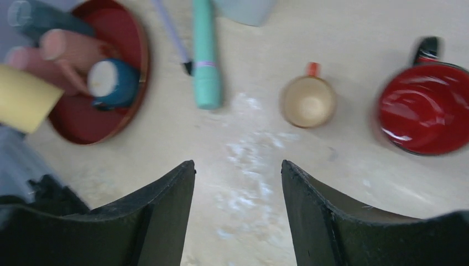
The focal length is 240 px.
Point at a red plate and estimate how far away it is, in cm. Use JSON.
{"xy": [87, 126], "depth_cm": 50.4}
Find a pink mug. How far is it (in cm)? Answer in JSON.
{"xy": [72, 49], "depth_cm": 40.4}
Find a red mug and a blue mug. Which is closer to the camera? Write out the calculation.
Red mug: pixel (422, 113), depth ≈ 28.7 cm
Blue mug: pixel (113, 77), depth ≈ 39.7 cm
Compare the depths: 28.7 < 39.7
Answer: red mug
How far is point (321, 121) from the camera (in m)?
0.284
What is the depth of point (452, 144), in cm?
22.3
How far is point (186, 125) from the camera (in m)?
0.417
